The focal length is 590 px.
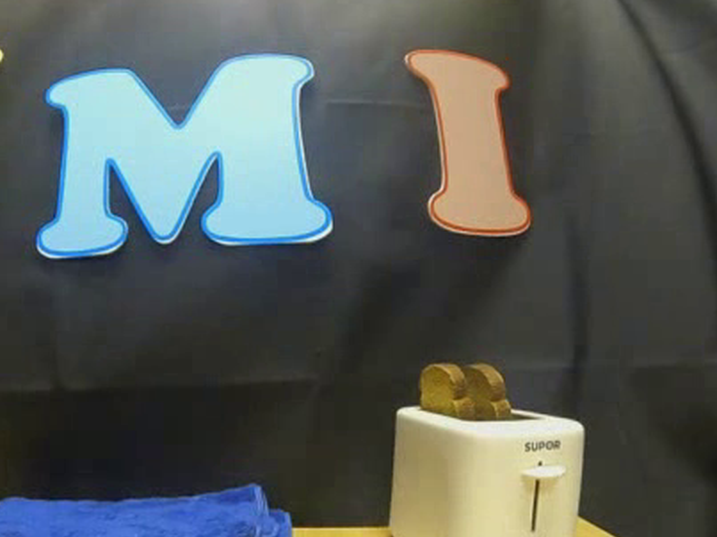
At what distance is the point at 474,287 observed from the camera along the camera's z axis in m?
0.690

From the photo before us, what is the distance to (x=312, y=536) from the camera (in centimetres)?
54.9

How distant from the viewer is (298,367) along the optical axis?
61.7 cm

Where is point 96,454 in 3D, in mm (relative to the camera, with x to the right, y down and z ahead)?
(-292, 234, 558)

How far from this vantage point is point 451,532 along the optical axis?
0.412 meters

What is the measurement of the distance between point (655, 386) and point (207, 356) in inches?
22.18

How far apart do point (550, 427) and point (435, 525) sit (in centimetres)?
13.7

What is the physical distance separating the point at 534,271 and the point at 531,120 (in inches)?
9.91

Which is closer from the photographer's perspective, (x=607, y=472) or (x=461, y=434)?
(x=461, y=434)

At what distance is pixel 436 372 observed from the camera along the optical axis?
541mm

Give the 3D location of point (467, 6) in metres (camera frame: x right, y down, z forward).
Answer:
(0.201, -0.478, 0.811)

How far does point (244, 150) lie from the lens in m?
0.667

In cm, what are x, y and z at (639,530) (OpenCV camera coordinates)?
(39.2, 33.7, 60.4)

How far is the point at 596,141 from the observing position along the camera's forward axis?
2.567ft

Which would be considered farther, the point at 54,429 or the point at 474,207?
the point at 474,207

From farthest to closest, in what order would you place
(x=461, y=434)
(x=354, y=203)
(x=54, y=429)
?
(x=354, y=203) > (x=54, y=429) > (x=461, y=434)

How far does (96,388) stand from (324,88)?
1.678ft

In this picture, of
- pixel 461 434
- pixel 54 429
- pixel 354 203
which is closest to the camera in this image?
pixel 461 434

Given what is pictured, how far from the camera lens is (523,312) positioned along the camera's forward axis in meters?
0.697

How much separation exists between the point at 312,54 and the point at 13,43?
420mm

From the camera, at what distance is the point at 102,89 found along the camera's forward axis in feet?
2.162

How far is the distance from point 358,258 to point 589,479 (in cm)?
43.0
